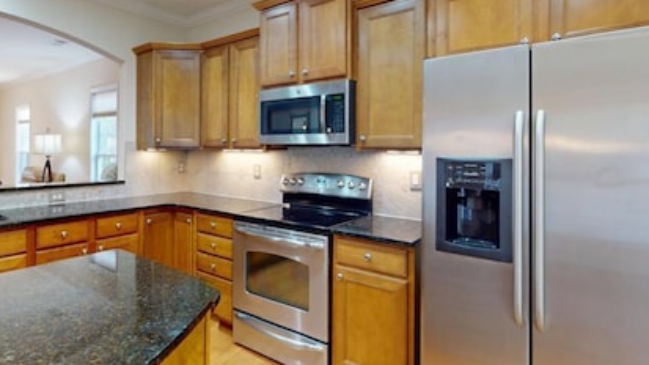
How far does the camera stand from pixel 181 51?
334 centimetres

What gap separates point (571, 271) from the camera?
1614 millimetres

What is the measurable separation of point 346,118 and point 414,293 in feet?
3.57

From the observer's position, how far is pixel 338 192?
9.65 feet

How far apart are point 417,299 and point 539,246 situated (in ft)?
2.39

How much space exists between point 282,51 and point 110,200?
6.92ft

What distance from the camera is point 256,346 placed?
2.68 meters

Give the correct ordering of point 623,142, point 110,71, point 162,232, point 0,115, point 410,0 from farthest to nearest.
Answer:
1. point 0,115
2. point 110,71
3. point 162,232
4. point 410,0
5. point 623,142

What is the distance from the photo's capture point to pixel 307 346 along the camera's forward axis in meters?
2.46

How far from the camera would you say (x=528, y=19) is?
6.67ft

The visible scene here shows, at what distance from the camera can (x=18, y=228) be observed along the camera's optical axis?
91.0 inches

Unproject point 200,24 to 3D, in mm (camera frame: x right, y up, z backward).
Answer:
(-1353, 1708, -3849)

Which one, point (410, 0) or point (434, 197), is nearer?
point (434, 197)

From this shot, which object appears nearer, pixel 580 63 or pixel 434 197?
pixel 580 63

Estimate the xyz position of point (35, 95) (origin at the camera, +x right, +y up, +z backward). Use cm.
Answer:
(-572, 170, -663)

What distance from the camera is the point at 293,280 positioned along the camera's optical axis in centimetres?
252

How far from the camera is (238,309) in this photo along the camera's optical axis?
277 cm

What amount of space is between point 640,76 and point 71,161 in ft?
22.3

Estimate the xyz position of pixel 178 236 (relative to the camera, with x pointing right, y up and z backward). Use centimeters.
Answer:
(-127, -46, -319)

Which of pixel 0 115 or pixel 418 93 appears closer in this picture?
pixel 418 93

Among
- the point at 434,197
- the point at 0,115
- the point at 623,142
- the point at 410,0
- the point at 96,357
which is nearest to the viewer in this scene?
the point at 96,357

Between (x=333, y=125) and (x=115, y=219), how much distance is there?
1872mm

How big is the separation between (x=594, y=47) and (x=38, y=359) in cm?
196
